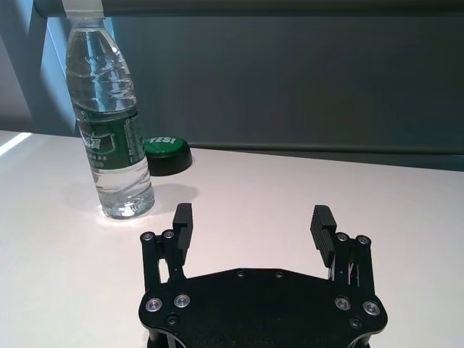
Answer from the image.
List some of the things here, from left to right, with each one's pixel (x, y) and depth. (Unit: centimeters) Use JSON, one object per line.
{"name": "clear plastic water bottle", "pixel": [100, 85], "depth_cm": 25.9}
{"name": "green button", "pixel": [156, 146], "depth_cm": 42.8}

